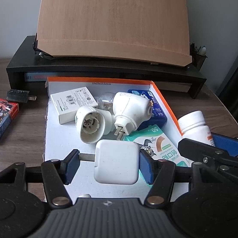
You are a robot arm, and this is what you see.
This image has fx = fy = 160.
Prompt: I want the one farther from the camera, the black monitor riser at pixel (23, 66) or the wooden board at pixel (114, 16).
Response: wooden board

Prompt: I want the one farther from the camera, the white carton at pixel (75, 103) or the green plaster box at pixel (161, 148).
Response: white carton

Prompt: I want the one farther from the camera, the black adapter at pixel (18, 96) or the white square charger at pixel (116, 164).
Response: black adapter

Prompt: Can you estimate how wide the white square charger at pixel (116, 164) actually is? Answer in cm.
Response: 3.9

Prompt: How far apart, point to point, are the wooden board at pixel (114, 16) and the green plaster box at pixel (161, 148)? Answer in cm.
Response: 29.7

